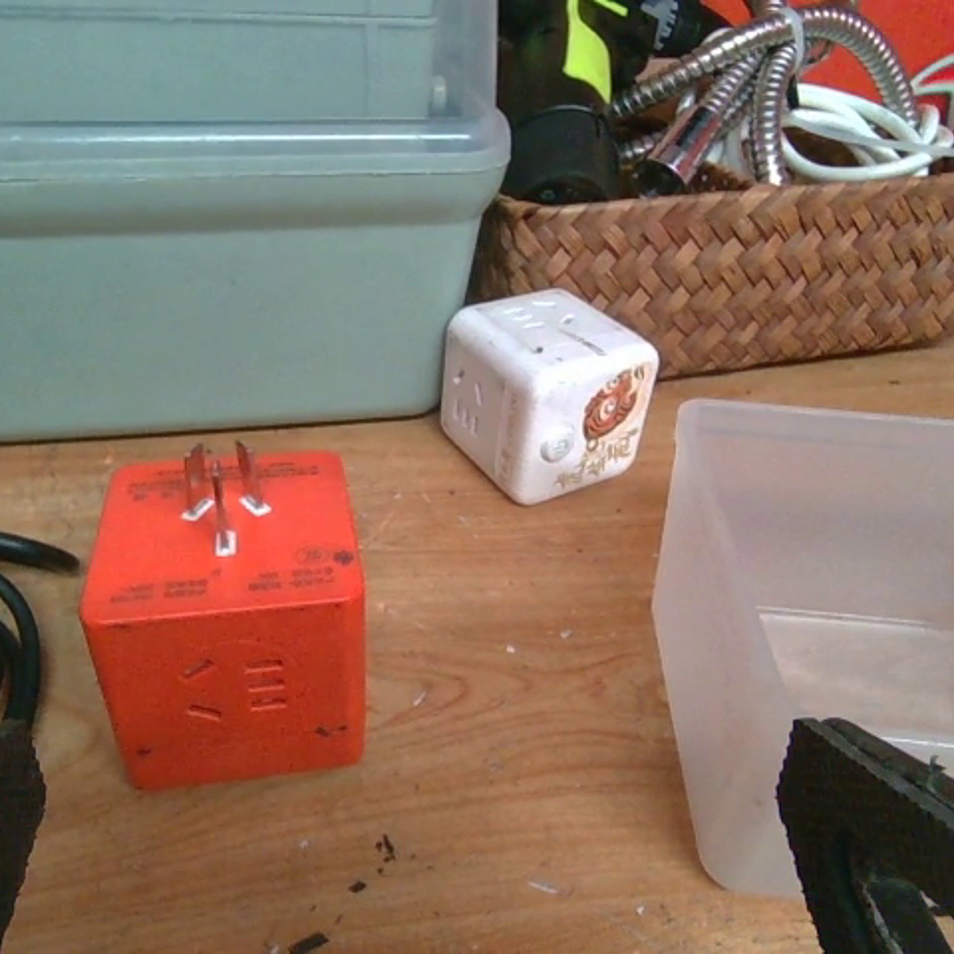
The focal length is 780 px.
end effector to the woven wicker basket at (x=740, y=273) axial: 26.3 cm.
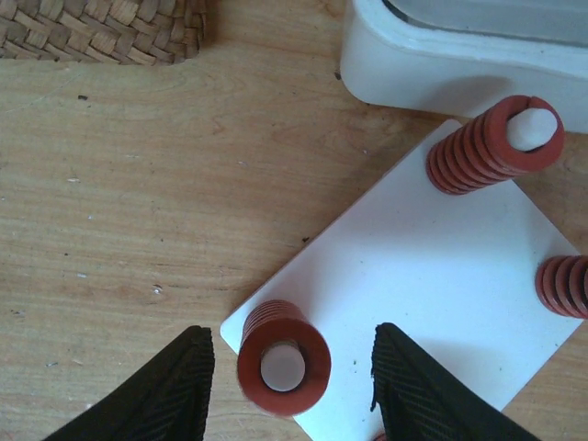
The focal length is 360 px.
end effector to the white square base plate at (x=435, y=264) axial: 7.6 cm.
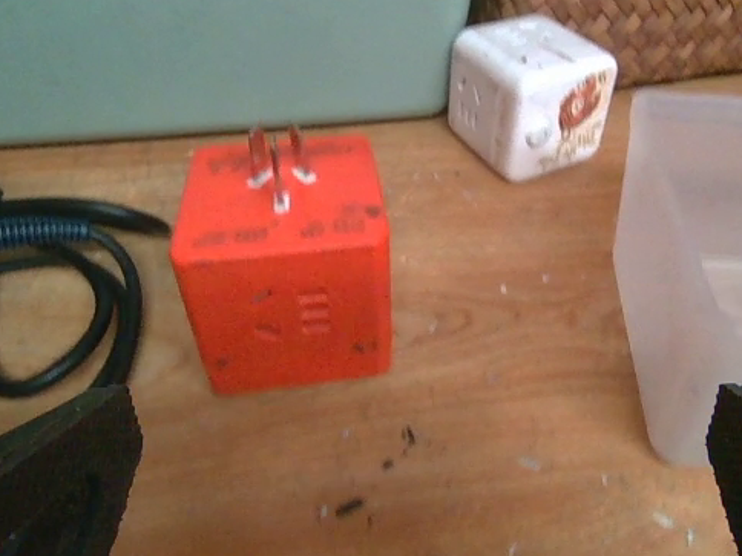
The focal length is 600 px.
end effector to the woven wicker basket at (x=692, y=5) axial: 27.0 cm.
